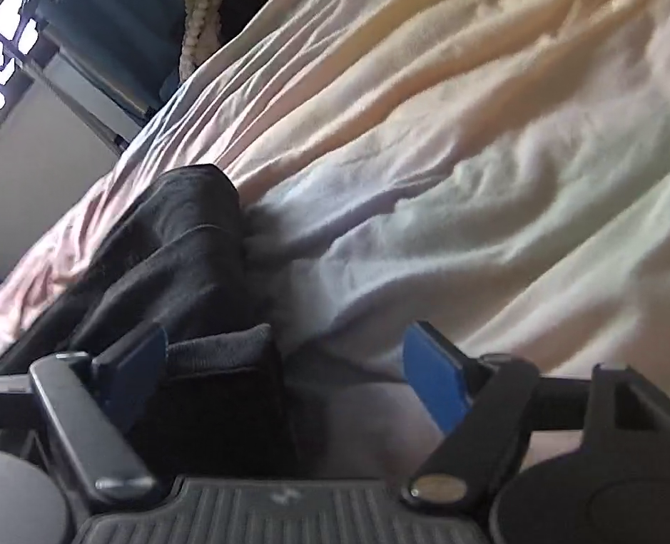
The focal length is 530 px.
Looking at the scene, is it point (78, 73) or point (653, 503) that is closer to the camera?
point (653, 503)

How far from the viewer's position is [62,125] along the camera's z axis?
1.620m

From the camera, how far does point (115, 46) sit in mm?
1468

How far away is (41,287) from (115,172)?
0.614 feet

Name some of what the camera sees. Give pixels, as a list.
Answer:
- trousers (179, 274)

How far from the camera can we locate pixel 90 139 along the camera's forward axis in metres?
1.666

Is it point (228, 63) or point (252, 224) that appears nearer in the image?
point (252, 224)

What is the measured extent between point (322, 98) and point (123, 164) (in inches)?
14.98

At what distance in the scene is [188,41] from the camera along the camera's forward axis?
50.16 inches

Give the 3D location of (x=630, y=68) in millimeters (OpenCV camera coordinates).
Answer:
(136, -86, 201)

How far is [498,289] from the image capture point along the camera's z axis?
0.639 ft

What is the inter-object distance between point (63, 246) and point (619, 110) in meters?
0.652

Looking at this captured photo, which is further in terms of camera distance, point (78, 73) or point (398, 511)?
point (78, 73)

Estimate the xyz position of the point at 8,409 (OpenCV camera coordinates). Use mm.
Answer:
(-54, 25, 77)

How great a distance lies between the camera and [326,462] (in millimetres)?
195

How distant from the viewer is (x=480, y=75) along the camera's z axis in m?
0.276

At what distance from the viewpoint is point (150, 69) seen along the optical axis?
1.538 m

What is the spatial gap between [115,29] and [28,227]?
0.848 metres
